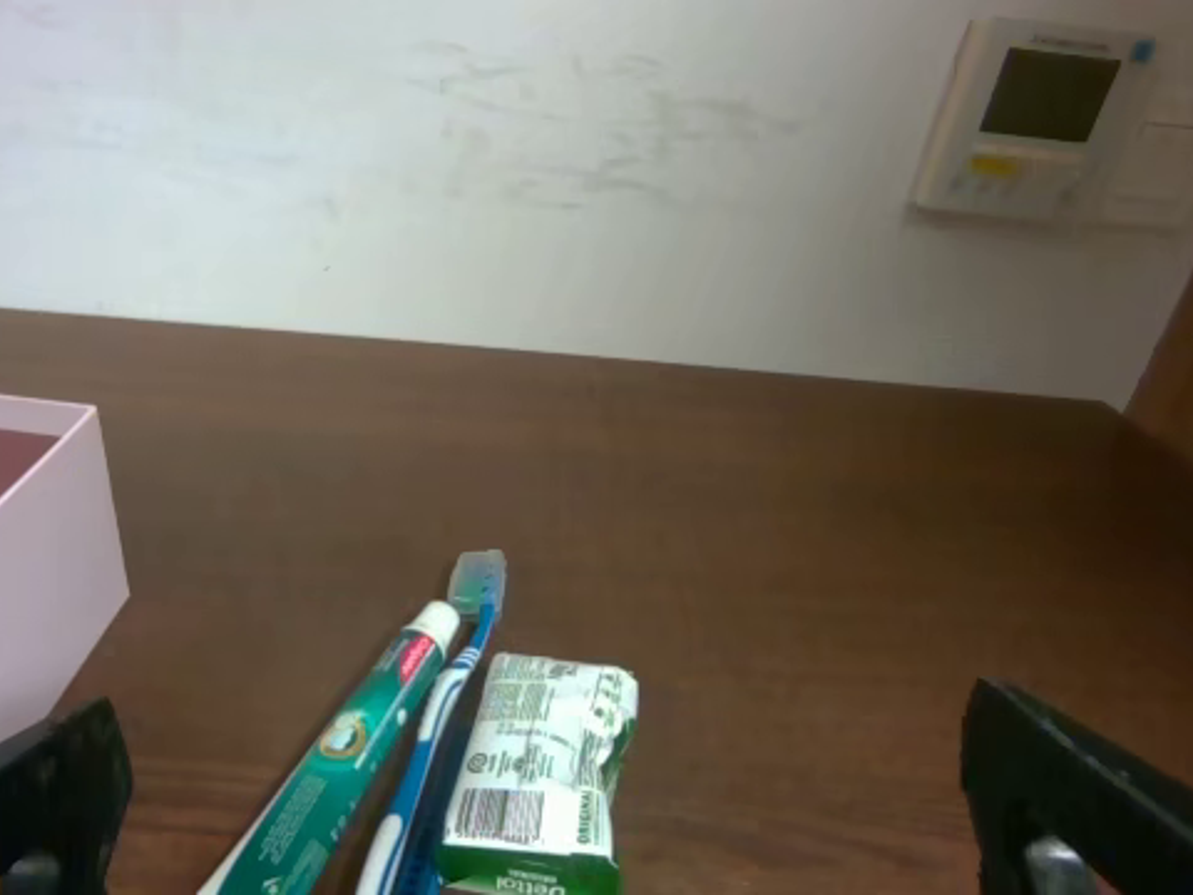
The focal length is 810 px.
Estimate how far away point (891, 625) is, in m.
0.390
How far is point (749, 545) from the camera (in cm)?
43.6
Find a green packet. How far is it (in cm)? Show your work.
Location: (528, 829)
Edge pixels: (461, 770), (614, 785)
Span in the image = sqrt((614 - 461)^2 + (785 - 770)^2) = 154 px
Actual span ≈ 4.9 cm
Depth = focal length * actual span / span in the image = 810 * 4.9 / 154 = 25.8 cm
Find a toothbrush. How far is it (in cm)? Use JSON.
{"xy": [478, 582], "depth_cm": 36.0}
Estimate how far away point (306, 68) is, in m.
0.525
